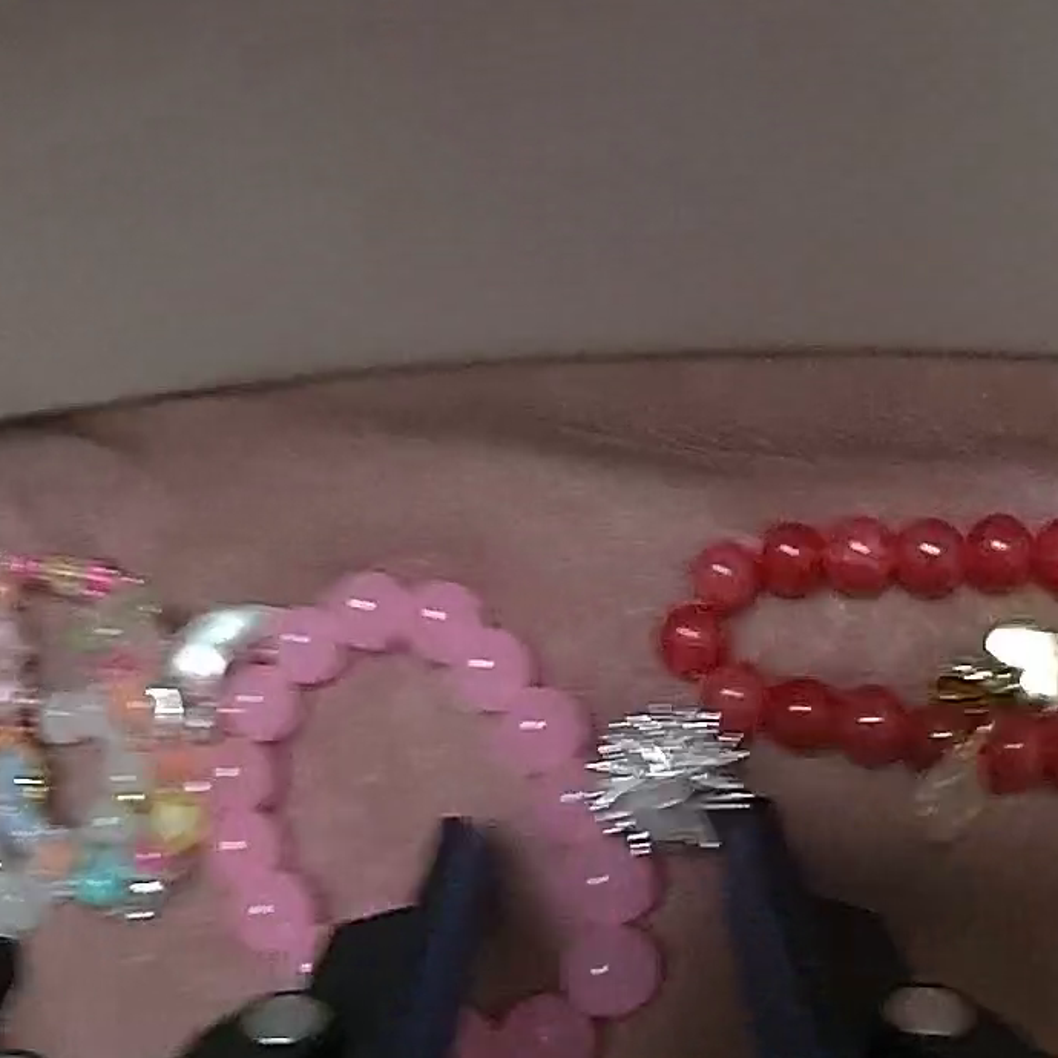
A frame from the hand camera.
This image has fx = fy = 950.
Before I pick it up, is the silver tinsel charm wider than 0.03 m? True or false?
Answer: False.
From the camera, how far is the white box?
Answer: About 0.081 m.
How far away does the silver tinsel charm sit from the point where this was shot?
Answer: That's 0.114 m.
